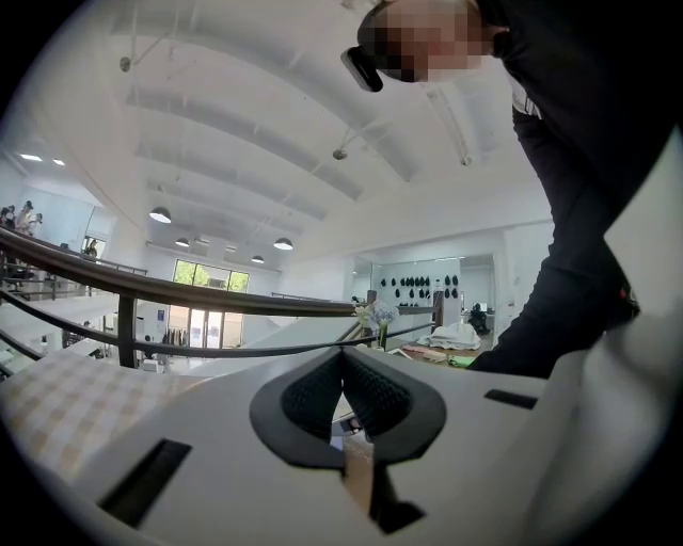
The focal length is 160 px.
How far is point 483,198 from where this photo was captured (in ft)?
6.210

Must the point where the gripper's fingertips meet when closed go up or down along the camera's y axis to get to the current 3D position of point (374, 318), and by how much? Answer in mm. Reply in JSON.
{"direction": "down", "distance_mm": 99}

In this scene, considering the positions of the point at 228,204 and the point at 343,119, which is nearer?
the point at 343,119

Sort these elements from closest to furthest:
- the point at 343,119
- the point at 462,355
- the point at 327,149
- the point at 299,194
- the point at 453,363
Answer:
the point at 453,363
the point at 462,355
the point at 343,119
the point at 327,149
the point at 299,194

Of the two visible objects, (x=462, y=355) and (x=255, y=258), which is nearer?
(x=462, y=355)

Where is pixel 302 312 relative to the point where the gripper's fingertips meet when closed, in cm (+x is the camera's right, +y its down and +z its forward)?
(-18.1, 15.1, 61.6)

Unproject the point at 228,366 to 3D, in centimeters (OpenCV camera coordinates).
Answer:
(-111.5, 98.2, 129.0)

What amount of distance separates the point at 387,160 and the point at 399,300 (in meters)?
3.793

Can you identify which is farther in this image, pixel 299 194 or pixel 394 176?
pixel 299 194

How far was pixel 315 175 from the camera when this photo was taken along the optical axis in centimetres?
320.1

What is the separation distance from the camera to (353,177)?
334.6 cm

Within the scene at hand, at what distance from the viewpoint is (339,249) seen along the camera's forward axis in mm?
4269

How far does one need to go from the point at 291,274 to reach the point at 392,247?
4.358 m

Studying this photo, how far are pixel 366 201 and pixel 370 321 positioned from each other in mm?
3889

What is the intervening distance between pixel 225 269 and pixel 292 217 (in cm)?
378.0

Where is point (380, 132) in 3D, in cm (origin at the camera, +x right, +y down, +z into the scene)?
(67.0, -224.7, 213.6)

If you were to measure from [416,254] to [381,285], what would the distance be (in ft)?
5.487

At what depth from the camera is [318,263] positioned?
5.212 m

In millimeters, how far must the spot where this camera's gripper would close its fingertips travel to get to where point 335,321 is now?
2780

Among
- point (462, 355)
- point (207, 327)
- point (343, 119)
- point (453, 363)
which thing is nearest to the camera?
point (453, 363)

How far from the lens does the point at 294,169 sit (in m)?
3.197

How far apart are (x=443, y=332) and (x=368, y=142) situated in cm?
280.5

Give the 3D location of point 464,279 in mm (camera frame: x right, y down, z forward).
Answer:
(4647, 400, 5108)

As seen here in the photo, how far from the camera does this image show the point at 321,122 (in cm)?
206.5

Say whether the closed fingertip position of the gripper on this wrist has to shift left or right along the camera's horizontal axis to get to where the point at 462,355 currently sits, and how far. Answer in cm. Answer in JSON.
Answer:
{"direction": "right", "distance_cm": 78.0}

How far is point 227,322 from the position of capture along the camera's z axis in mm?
6495

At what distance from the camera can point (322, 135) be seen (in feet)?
7.731
